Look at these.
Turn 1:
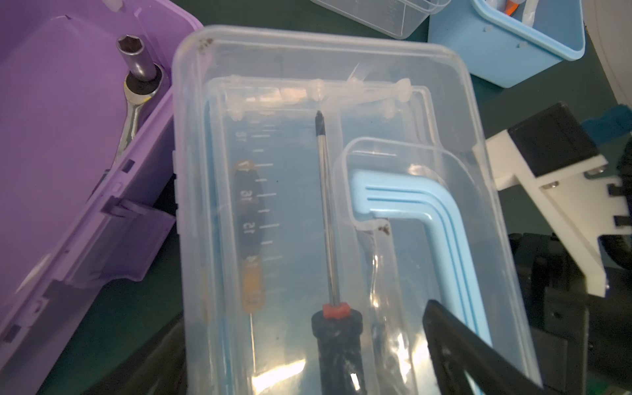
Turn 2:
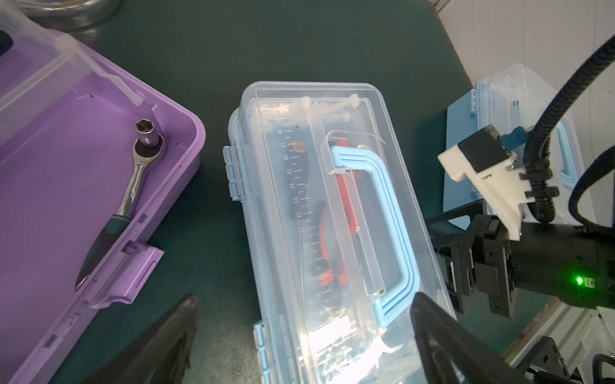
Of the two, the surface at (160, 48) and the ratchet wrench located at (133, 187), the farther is the surface at (160, 48).
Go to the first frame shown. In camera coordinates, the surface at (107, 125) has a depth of 174 millimetres.
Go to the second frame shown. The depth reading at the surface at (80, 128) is 222 millimetres.
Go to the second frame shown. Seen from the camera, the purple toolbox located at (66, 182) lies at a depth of 207 millimetres.
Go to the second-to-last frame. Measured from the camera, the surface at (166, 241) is 174 millimetres away.
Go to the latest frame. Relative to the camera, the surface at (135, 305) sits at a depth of 202 millimetres.
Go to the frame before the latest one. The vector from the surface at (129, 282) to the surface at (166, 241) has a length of 35 millimetres.
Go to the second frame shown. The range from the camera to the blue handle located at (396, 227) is 198 millimetres.
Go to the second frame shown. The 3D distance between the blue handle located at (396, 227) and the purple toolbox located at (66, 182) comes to 317 millimetres.
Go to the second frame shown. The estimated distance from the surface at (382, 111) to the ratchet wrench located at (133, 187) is 268 millimetres.
